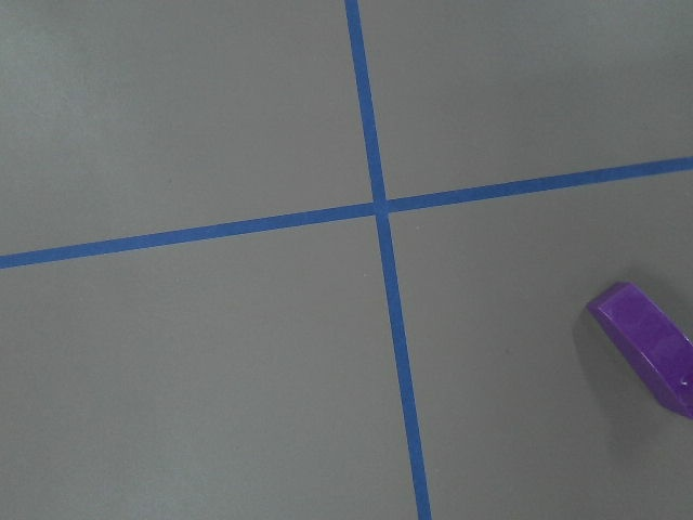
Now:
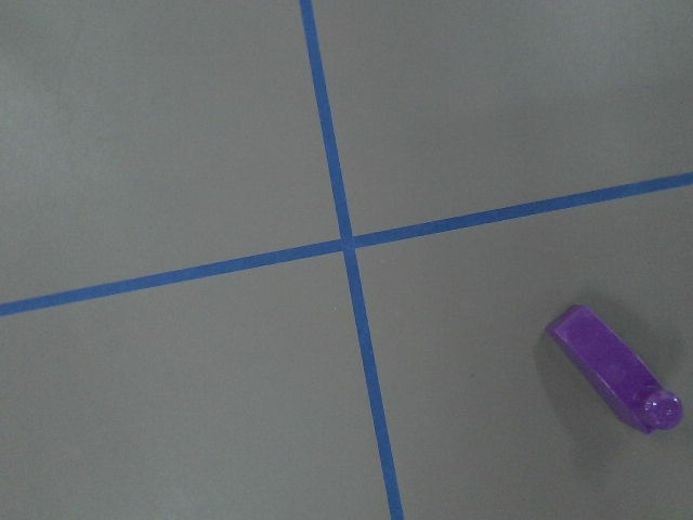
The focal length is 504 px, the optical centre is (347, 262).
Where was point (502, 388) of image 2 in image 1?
[538, 366]
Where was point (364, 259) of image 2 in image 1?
[397, 225]
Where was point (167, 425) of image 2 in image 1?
[181, 391]
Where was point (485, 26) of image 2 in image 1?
out of view
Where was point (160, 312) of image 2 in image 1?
[178, 272]
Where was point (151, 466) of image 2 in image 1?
[163, 434]
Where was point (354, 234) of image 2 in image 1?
[388, 198]
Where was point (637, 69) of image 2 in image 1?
out of view
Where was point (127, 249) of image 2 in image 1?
[144, 204]
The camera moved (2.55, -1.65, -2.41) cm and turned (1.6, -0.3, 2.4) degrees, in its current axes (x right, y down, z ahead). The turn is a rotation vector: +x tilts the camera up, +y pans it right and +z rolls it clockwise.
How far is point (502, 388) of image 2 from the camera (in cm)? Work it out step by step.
Same point in image 1: (538, 366)
Lens distortion: small
Without the rotation = (538, 366) rotated by (-1.6, 0.3, -2.4) degrees = (547, 373)
Shift in x = 547 - 502 = 45 px
Pixels from centre = 547 - 347 = 200 px
Depth = (focal length * move right - pixels from centre * move ahead) / shift = (504 * 2.55 - 200 * (-2.41)) / 45 = (1285.2 - (-482)) / 45 = 1767.2 / 45 = 39.3 cm
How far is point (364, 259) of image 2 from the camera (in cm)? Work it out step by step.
Same point in image 1: (397, 225)
Lens distortion: small
Without the rotation = (397, 225) rotated by (-1.6, 0.3, -2.4) degrees = (398, 237)
Shift in x = 398 - 364 = 34 px
Pixels from centre = 398 - 347 = 51 px
Depth = (focal length * move right - pixels from centre * move ahead) / shift = (504 * 2.55 - 51 * (-2.41)) / 34 = (1285.2 - (-122.91)) / 34 = 1408.11 / 34 = 41.4 cm
